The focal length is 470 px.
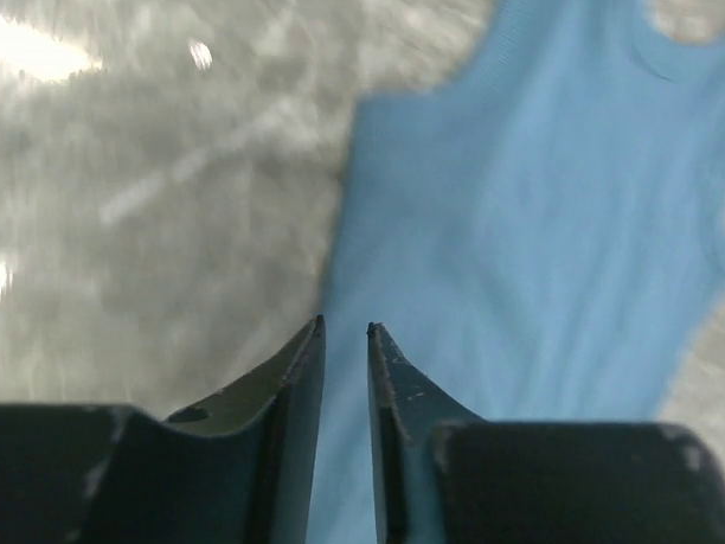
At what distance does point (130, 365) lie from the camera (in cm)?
18.1

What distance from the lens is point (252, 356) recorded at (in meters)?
0.20

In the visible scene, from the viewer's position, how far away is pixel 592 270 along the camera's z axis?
30.4 cm

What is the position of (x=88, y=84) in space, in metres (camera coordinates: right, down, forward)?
(-0.088, -0.060, 0.148)

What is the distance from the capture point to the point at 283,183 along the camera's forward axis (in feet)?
0.62

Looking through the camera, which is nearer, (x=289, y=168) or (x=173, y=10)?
(x=173, y=10)

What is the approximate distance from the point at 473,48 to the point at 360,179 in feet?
0.27

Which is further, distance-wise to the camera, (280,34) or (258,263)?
(258,263)

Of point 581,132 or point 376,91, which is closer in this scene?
point 376,91

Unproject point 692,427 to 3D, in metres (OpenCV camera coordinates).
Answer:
(0.333, 0.157, 0.460)

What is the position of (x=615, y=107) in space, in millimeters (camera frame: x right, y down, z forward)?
(147, -96, 268)

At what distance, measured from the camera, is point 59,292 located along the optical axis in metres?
0.16

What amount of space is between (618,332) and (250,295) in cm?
28.1

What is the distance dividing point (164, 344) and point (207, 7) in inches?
4.91

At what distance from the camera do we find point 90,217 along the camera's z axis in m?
0.16

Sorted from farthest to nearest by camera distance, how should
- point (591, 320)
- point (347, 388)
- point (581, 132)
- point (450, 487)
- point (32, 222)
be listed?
point (591, 320) > point (581, 132) > point (347, 388) > point (32, 222) > point (450, 487)

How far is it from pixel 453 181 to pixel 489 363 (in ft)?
0.39

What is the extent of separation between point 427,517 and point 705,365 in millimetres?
518

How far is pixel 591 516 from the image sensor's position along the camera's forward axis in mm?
29

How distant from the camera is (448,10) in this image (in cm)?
20.1

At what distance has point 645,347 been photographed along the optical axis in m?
0.37

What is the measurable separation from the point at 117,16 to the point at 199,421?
140mm

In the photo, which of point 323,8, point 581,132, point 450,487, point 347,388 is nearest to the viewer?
point 450,487
